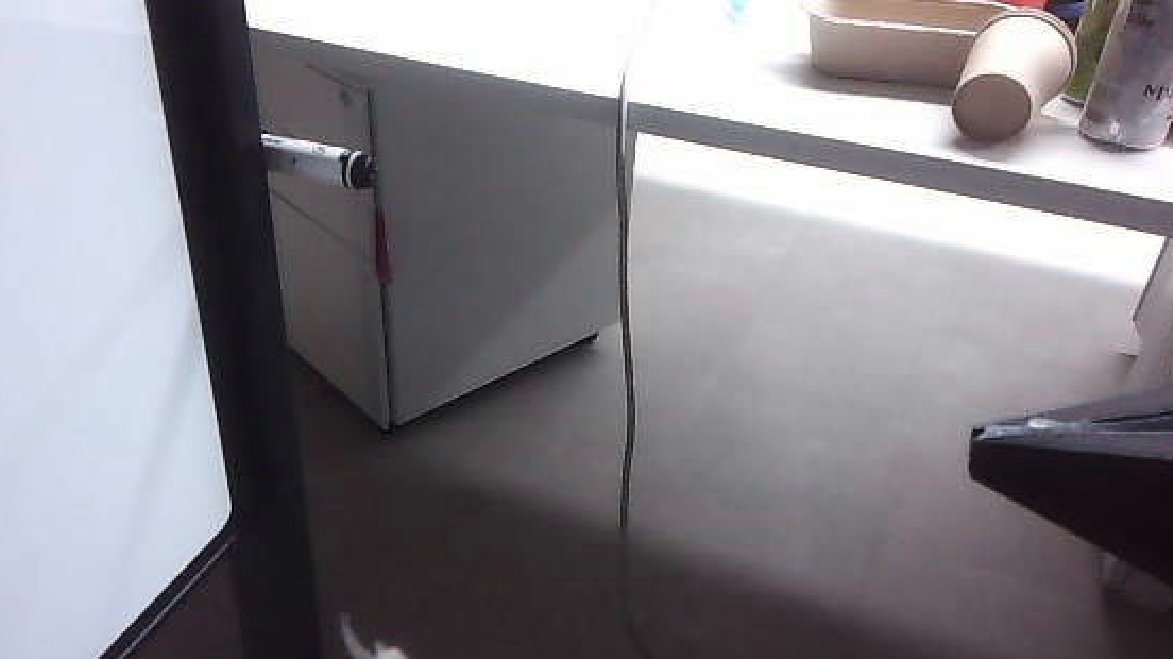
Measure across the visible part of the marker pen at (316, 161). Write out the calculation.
Real span ≈ 4.9 cm
Opposite edges: (265, 152), (375, 173)
Apparent span = √((375 - 265)² + (173 - 152)²) = 112 px
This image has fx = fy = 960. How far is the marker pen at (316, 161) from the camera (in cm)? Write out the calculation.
Distance from the camera = focal length × real span / apparent span = 960 × 4.9 / 112 = 42.0 cm
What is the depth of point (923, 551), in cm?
137.1
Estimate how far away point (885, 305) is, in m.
1.949
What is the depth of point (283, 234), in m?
1.526
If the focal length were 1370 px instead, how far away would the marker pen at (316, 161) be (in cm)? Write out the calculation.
Distance from the camera = focal length × real span / apparent span = 1370 × 4.9 / 112 = 59.9 cm
